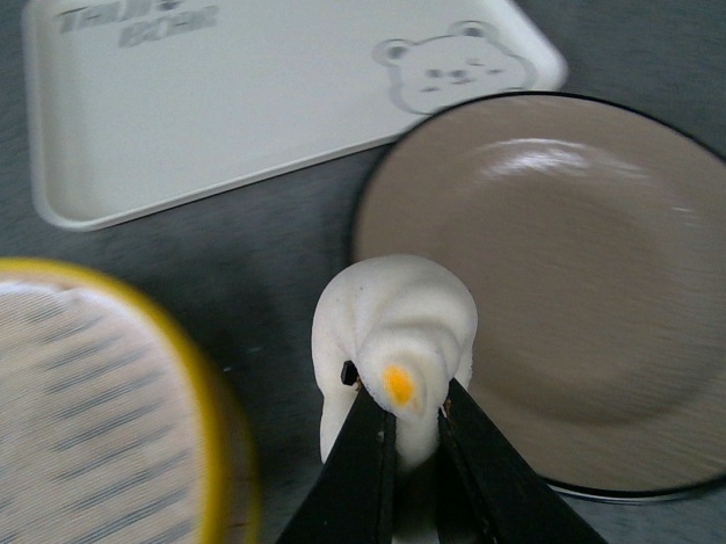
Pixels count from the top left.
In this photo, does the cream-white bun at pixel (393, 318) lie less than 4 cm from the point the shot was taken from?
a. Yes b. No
b
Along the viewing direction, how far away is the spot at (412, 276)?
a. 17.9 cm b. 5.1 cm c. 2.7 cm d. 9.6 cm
d
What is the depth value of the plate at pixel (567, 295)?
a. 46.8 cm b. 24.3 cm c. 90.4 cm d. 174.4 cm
b
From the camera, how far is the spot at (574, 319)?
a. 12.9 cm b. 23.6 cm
b
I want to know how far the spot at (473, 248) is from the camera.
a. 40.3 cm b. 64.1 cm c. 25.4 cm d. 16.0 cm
c
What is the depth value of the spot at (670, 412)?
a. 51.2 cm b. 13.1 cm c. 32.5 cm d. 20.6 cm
d
